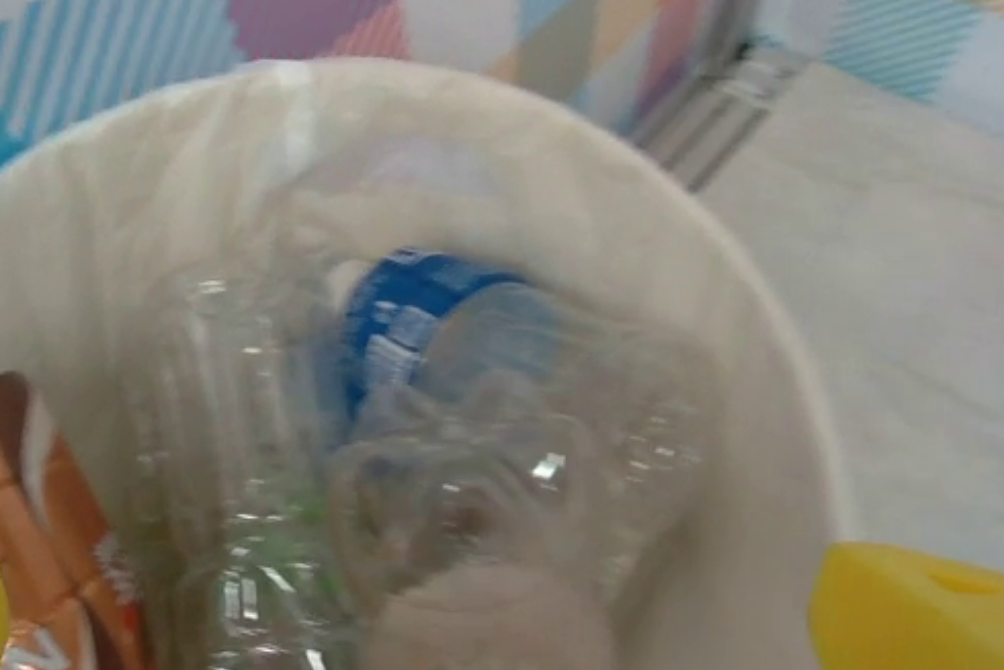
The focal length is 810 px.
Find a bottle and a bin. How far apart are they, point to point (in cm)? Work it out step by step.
Bottle: at (468, 576), depth: about 20.9 cm
Bin: at (27, 275), depth: about 26.6 cm
Gap across the image: about 16.2 cm
Depth gap = 26.6 - 20.9 = 5.7 cm
Straight-line distance = sqrt(gap across the image^2 + depth gap^2) = sqrt(16.2^2 + 5.7^2) = 17.2 cm
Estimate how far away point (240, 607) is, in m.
0.239
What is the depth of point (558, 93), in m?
0.540
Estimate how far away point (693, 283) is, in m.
0.225
